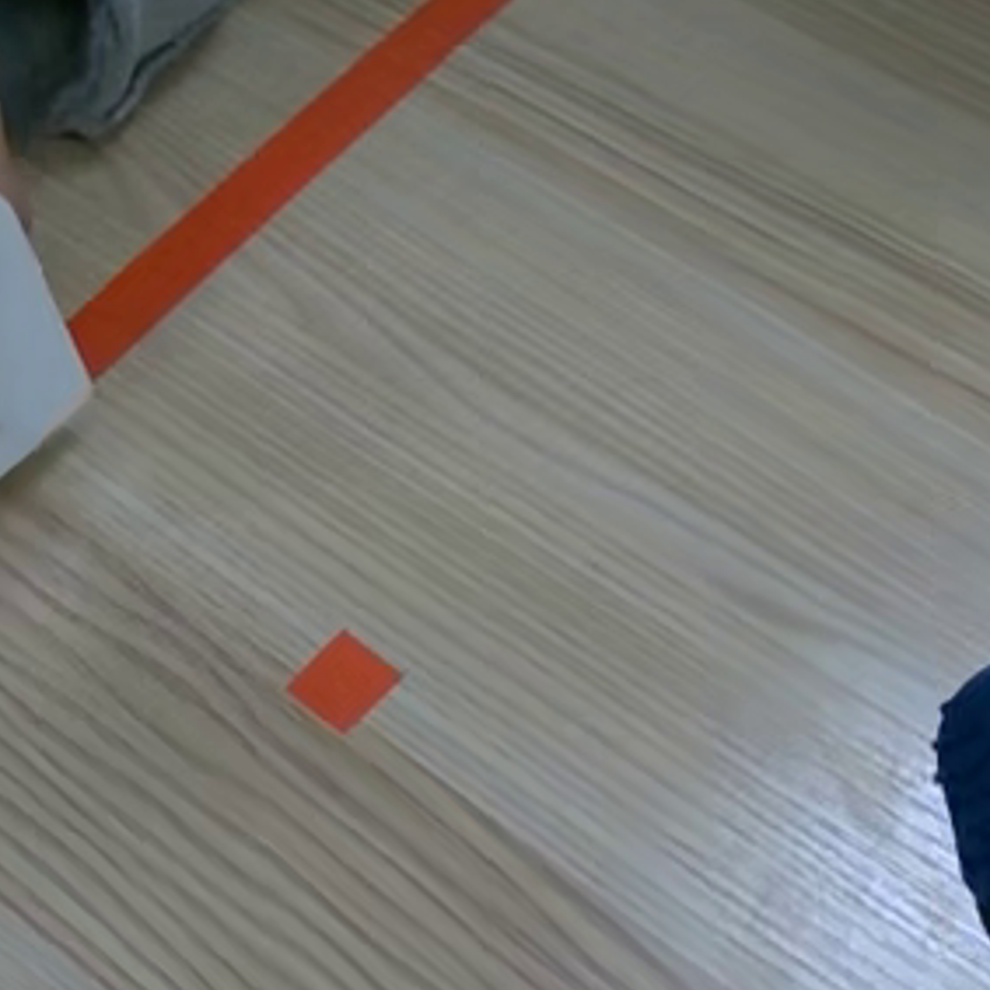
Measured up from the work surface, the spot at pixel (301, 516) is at 0.0 inches.
